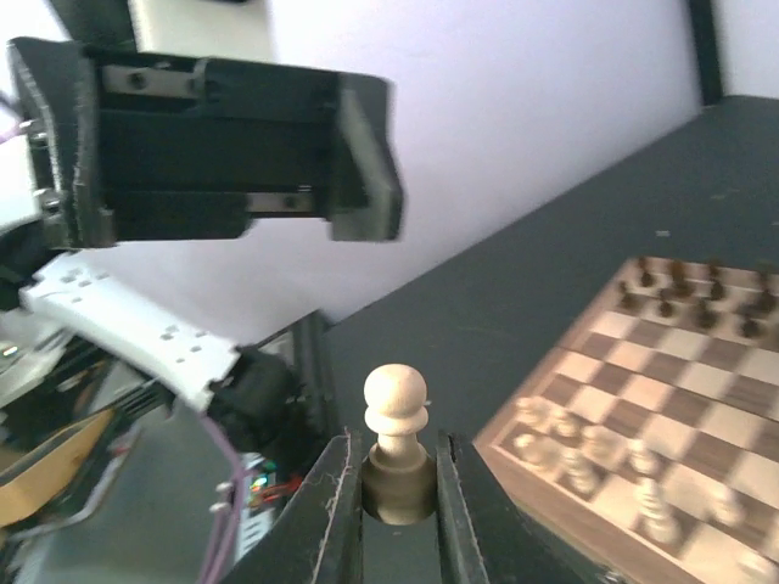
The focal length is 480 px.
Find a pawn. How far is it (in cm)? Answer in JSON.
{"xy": [398, 471], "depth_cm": 8.6}
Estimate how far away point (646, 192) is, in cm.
62.1
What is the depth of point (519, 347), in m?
0.522
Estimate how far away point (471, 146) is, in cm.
73.6
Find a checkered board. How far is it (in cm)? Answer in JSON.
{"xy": [670, 383], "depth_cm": 37.3}
